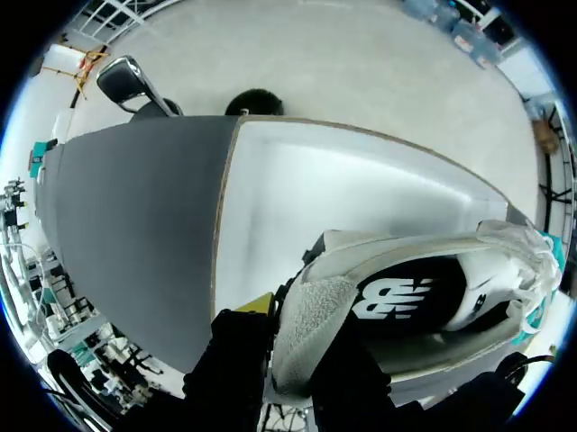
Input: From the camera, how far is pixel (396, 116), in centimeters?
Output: about 87.9cm
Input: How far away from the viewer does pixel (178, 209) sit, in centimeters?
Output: about 27.9cm
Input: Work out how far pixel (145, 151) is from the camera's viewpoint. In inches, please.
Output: about 10.7in
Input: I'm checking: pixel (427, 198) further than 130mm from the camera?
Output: yes
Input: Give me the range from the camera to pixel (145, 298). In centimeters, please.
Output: about 33.0cm
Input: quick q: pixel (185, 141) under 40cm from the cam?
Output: yes
